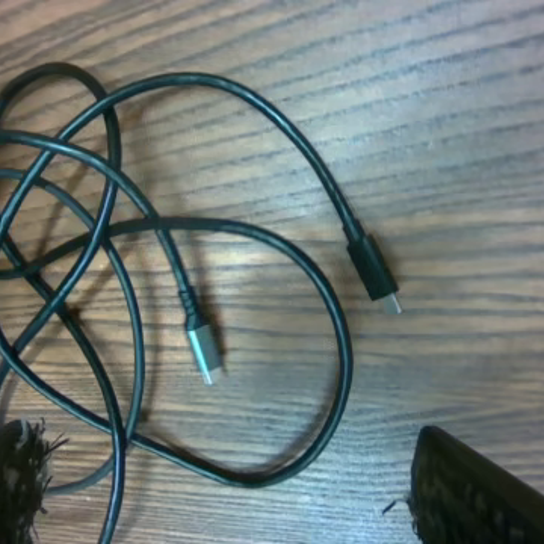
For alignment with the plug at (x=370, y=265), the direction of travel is right.
